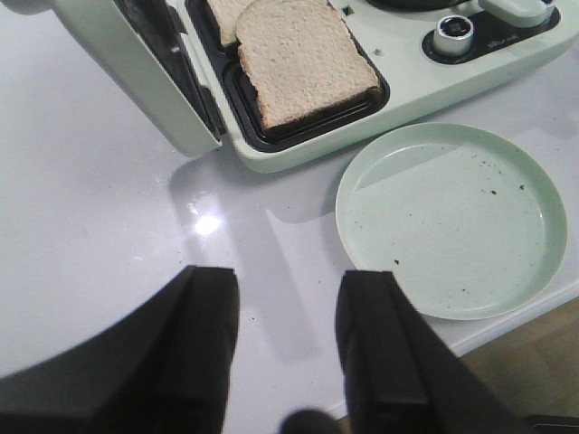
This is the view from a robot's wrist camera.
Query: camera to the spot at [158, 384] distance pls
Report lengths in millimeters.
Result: I'd say 75 millimeters.
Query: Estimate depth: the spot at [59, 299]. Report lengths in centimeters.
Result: 39.5 centimeters.
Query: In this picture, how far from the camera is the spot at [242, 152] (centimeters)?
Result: About 37.9 centimeters.
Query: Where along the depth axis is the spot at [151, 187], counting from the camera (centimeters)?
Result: Roughly 44.3 centimeters.
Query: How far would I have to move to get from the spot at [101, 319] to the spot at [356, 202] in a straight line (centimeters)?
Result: Straight line: 24.4 centimeters.
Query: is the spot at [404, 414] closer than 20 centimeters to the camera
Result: yes
